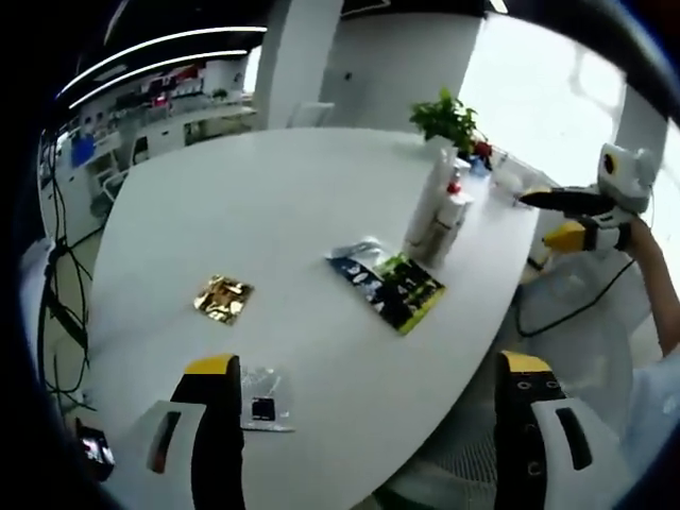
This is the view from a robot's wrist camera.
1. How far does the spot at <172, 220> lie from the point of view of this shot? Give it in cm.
31.6
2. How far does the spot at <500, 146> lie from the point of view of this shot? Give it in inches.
72.0
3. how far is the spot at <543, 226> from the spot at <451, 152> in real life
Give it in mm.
2274
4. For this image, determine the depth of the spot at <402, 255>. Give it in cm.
35.8
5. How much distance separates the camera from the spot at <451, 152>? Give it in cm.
25.8
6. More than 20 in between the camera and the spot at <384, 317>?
No.
